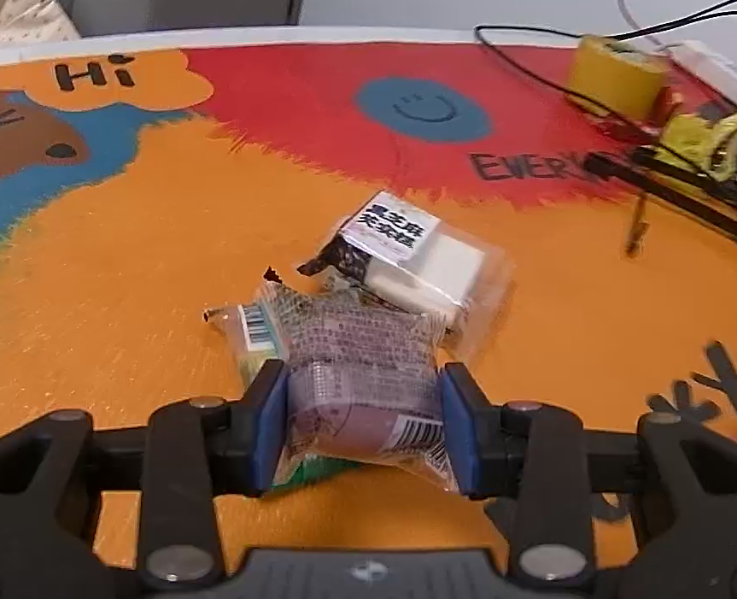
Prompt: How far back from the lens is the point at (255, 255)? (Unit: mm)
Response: Looks like 280 mm.

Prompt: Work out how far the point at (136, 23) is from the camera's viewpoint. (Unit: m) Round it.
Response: Maybe 0.78 m.

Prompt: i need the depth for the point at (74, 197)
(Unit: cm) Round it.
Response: Approximately 28 cm.

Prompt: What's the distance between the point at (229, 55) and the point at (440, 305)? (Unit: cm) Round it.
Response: Straight line: 27 cm.

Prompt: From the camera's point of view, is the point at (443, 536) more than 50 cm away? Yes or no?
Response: no

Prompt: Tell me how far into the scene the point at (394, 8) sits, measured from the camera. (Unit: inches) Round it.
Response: 57 in from the camera.

